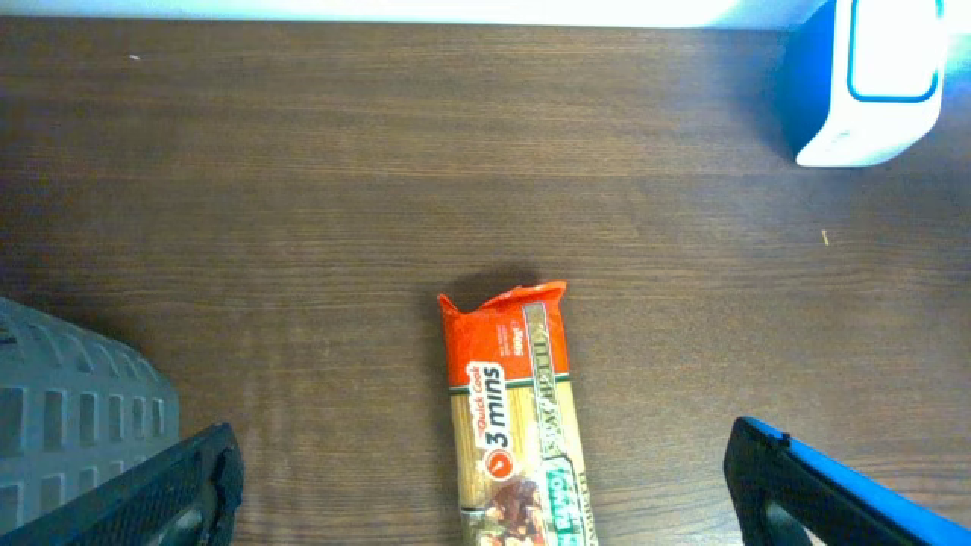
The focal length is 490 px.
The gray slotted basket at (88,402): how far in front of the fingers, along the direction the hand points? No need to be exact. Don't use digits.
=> eleven centimetres
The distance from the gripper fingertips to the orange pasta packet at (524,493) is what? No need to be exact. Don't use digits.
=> twenty-four centimetres
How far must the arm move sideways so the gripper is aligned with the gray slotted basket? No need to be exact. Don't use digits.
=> nineteen centimetres left
